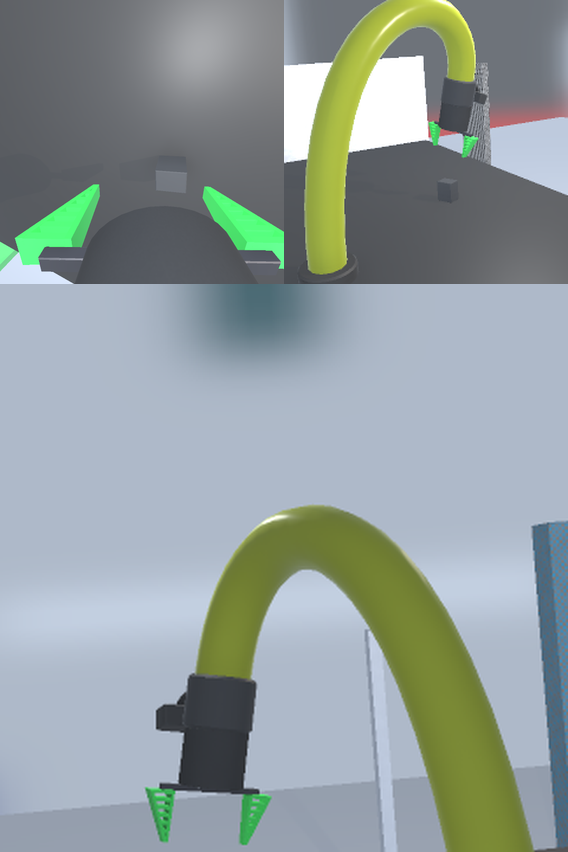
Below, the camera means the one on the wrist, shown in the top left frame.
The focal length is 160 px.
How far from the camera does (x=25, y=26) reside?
0.20m

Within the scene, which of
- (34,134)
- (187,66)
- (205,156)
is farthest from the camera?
(34,134)

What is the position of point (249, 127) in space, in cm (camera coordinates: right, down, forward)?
(12.9, -1.7, 18.8)

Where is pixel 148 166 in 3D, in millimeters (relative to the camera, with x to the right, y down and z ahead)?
(10, 37, 236)

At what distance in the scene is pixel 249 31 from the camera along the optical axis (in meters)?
0.16

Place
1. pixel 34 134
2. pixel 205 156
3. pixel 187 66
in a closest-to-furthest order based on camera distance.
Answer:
pixel 187 66 → pixel 205 156 → pixel 34 134

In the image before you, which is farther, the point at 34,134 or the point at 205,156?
the point at 34,134

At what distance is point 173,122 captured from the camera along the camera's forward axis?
0.675ft

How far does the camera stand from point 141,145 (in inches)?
8.94

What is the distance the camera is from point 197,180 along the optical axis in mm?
226

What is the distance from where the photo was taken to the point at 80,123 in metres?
0.24

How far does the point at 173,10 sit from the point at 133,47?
54mm

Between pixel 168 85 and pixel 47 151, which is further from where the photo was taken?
pixel 47 151

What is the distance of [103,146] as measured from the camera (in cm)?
24.1

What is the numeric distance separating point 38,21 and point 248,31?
0.812ft

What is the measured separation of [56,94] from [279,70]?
10.94 inches

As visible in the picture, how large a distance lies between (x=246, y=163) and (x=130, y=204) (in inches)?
7.36

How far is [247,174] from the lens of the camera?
0.21 metres

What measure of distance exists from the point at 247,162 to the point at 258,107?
0.231 ft

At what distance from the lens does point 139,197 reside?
0.851ft

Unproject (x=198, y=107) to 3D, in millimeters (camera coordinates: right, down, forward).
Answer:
(69, -42, 193)

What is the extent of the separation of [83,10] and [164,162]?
208 millimetres
